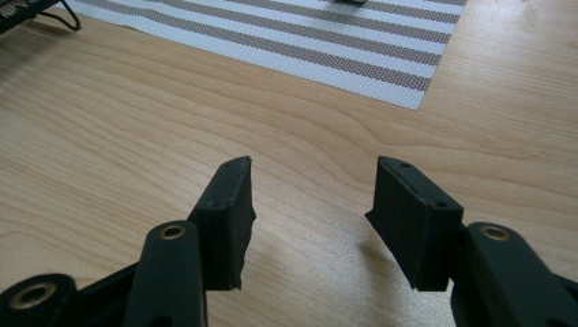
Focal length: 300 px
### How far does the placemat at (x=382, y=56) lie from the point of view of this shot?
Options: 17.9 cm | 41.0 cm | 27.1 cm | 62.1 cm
17.9 cm

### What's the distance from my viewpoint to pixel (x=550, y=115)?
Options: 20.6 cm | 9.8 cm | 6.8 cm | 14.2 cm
14.2 cm

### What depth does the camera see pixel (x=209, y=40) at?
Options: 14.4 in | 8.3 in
8.3 in

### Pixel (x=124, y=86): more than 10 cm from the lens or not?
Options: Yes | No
Yes

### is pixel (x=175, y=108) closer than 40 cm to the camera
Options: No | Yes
Yes

